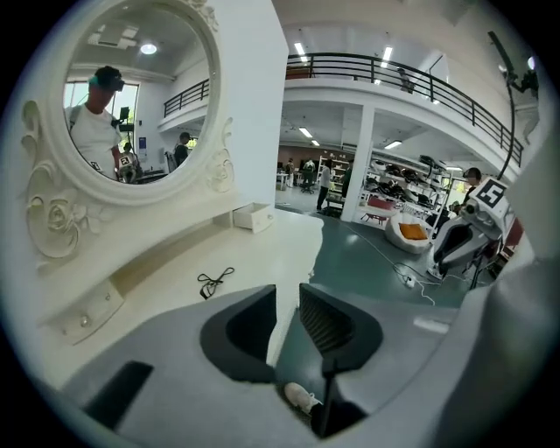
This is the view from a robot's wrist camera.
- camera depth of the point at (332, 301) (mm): 74
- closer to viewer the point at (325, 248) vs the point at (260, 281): point at (260, 281)
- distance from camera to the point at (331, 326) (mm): 69
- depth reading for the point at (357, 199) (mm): 2527
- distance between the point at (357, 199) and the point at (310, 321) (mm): 2947
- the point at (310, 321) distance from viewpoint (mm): 94
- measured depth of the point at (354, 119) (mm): 2586
